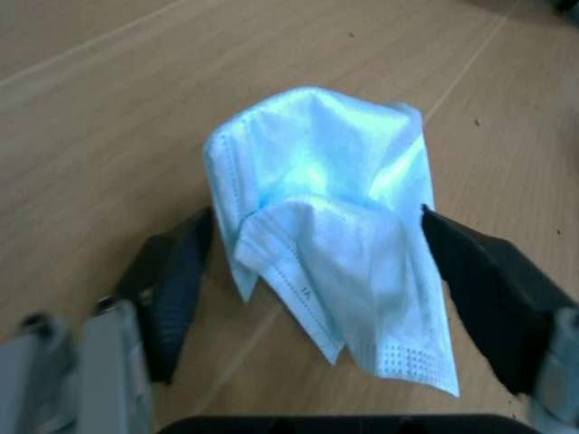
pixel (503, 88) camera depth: 21.2 cm
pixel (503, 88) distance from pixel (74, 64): 27.2 cm
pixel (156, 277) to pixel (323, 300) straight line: 7.1 cm
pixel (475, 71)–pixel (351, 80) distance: 10.6 cm
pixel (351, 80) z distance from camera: 17.8 cm
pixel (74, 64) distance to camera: 13.8 cm
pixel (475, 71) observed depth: 21.1 cm
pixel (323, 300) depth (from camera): 12.7 cm
